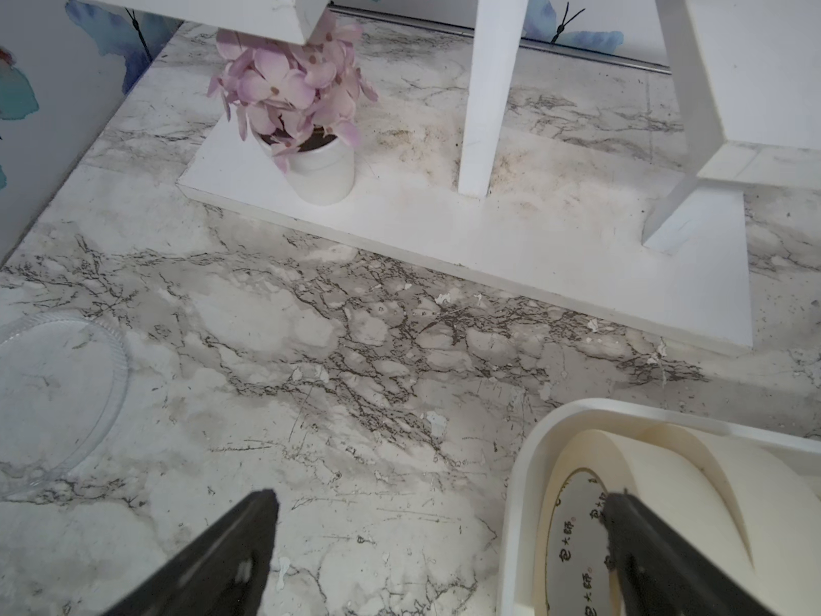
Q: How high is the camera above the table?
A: 25 cm
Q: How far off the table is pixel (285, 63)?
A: 12 cm
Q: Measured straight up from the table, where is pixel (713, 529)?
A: 11 cm
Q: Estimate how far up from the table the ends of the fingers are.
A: 14 cm
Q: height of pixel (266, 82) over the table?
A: 12 cm
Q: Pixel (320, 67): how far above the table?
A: 12 cm
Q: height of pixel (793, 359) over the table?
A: 0 cm
